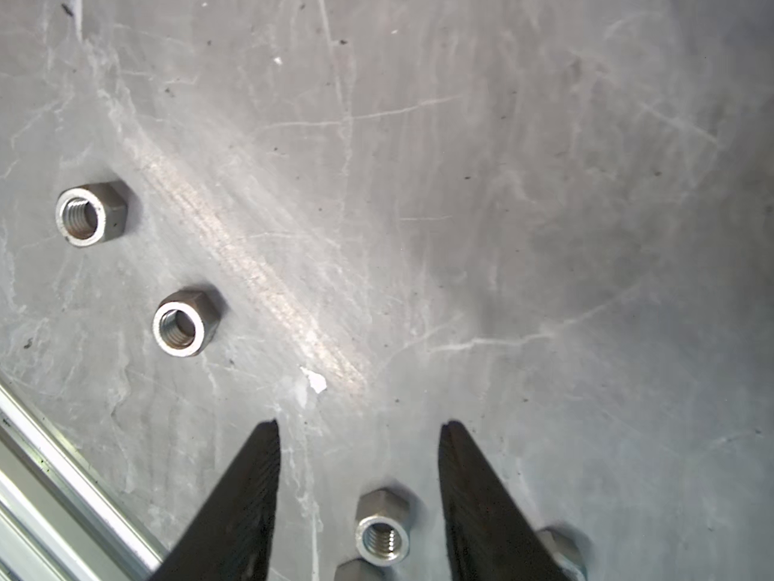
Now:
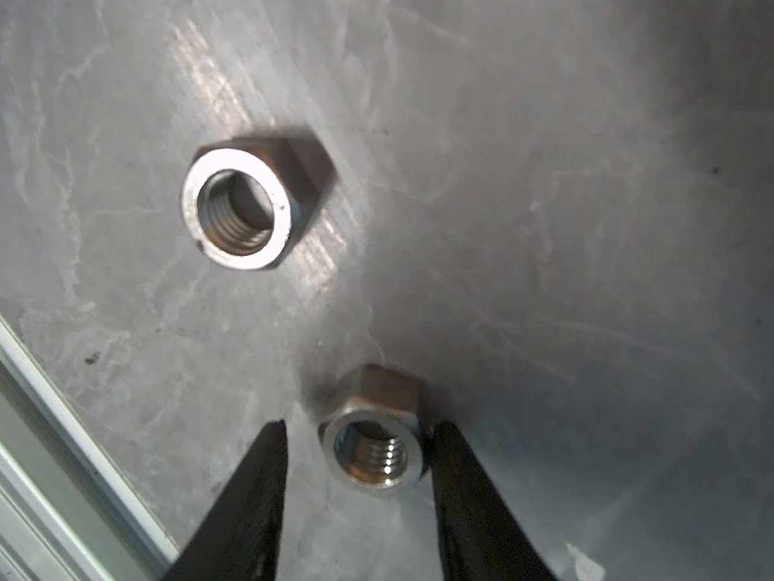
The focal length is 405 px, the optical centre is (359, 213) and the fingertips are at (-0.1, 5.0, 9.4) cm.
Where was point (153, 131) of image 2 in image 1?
[45, 195]
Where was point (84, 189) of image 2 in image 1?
[13, 237]
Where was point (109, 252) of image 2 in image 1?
[31, 270]
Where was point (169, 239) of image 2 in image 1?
[61, 250]
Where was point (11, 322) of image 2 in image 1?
out of view
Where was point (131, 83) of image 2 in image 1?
[31, 174]
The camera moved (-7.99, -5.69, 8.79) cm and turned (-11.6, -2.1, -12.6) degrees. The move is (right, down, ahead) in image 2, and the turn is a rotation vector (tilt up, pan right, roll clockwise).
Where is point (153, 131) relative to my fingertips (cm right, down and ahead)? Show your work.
Match in image 1: (45, 195)
Lens distortion: small
Corrected for the turn = (45, 195) rotated by (11.6, 2.1, 12.6) degrees = (75, 44)
Shift in y = 44 - 131 = -87 px
Pixels from centre = 44 - 213 = -169 px
Depth = (focal length × move down - pixels from centre × move ahead) / shift = (405 × (-5.69) - (-169) × 8.79) / (-87) = (-2304.45 - (-1485.51)) / (-87) = -818.94 / (-87) = 9.4 cm
Right of the camera = (x - centre x) × depth / focal length = (153 - 359) × 9.4 / 405 = -4.8 cm
Down from the camera = (y - centre y) × depth / focal length = (131 - 213) × 9.4 / 405 = -1.9 cm
From the fingertips = (right, down, depth) - fingertips = (-4.8, -1.9, 9.4) - (-0.1, 5.0, 9.4) = (-4.7, -6.9, 0.0) cm
Between the fingers? no
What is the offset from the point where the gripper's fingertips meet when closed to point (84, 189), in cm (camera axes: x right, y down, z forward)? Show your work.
Match in image 1: (13, 237)
Lens distortion: small
Corrected for the turn = (13, 237) rotated by (11.6, 2.1, 12.6) degrees = (41, 81)
Shift in y = 81 - 189 = -108 px
Pixels from centre = 81 - 213 = -132 px
Depth = (focal length × move down - pixels from centre × move ahead) / shift = (405 × (-5.69) - (-132) × 8.79) / (-108) = (-2304.45 - (-1160.28)) / (-108) = -1144.17 / (-108) = 10.6 cm
Right of the camera = (x - centre x) × depth / focal length = (84 - 359) × 10.6 / 405 = -7.2 cm
Down from the camera = (y - centre y) × depth / focal length = (189 - 213) × 10.6 / 405 = -0.6 cm
From the fingertips = (right, down, depth) - fingertips = (-7.2, -0.6, 10.6) - (-0.1, 5.0, 9.4) = (-7.1, -5.6, 1.2) cm
Between the fingers? no
